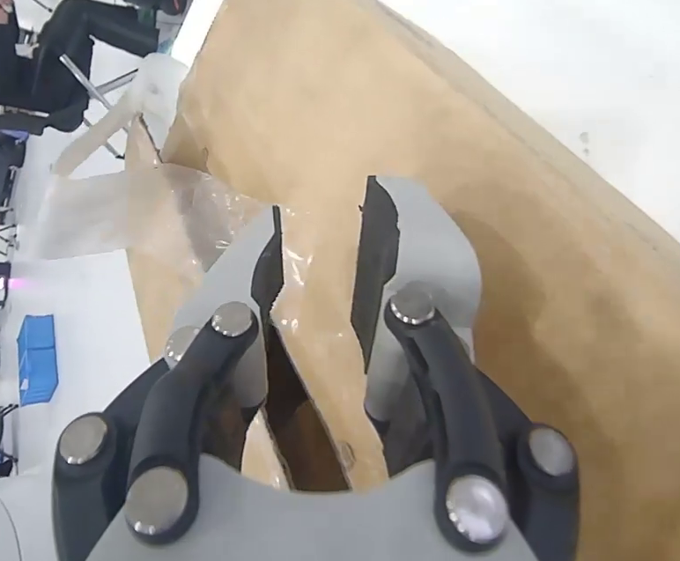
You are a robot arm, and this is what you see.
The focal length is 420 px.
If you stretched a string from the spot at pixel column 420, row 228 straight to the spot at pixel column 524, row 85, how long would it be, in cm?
22.4 centimetres.
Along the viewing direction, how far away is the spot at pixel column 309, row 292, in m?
0.156 metres.
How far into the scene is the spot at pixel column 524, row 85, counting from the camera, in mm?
259 millimetres.
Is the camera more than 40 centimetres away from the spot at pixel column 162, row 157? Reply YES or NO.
NO.
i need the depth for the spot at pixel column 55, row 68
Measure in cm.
156.4 centimetres.
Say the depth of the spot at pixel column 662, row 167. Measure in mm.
211 millimetres.
